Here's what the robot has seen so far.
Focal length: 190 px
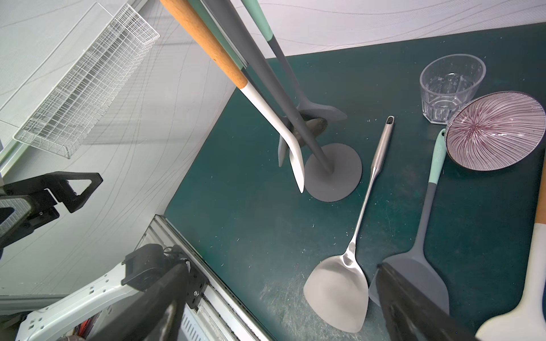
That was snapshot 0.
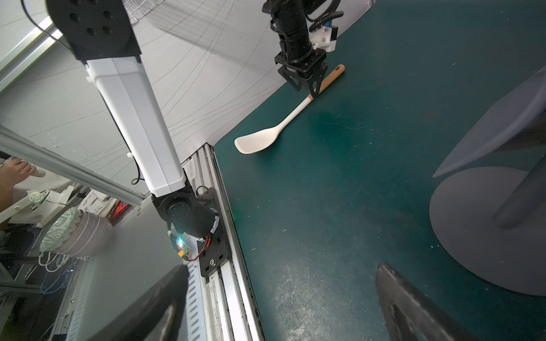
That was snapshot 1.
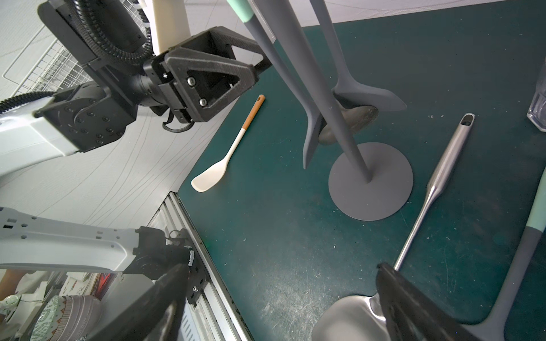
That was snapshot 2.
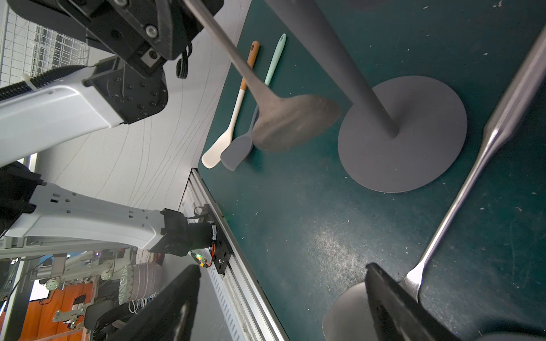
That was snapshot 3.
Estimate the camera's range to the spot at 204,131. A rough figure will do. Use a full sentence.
The spot at 204,131 is at a depth of 0.71 meters.

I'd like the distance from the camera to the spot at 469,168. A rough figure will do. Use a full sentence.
The z-distance from the camera to the spot at 469,168 is 0.19 meters.

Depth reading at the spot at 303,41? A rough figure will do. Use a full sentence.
Measured from the camera, the spot at 303,41 is 0.11 meters away.

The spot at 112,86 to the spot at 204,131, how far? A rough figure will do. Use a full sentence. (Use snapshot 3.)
The spot at 204,131 lies at a distance from the spot at 112,86 of about 0.50 meters.

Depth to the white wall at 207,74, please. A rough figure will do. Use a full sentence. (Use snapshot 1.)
From where the picture was taken, the white wall at 207,74 is about 0.55 meters away.

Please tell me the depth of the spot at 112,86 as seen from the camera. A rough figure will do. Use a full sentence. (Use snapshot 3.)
From the lens, the spot at 112,86 is about 0.22 meters away.

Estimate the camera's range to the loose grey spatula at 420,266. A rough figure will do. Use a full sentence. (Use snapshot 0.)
The distance between the lens and the loose grey spatula at 420,266 is 0.30 meters.

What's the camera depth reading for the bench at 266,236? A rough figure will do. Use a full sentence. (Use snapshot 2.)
Measured from the camera, the bench at 266,236 is 0.42 meters away.

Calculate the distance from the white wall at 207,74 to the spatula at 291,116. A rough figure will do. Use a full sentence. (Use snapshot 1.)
The distance of the white wall at 207,74 from the spatula at 291,116 is about 0.27 meters.

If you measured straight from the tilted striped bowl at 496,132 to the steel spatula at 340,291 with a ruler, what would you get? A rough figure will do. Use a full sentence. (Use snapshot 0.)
In the real scene, the tilted striped bowl at 496,132 and the steel spatula at 340,291 are separated by 0.34 meters, point to point.

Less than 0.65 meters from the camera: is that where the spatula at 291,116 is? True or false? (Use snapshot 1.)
true

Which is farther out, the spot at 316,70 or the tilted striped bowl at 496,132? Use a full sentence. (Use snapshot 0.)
Of the spot at 316,70 and the tilted striped bowl at 496,132, the one farther from the camera is the spot at 316,70.

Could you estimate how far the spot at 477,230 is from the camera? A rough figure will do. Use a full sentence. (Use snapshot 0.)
The distance between the lens and the spot at 477,230 is 0.29 meters.

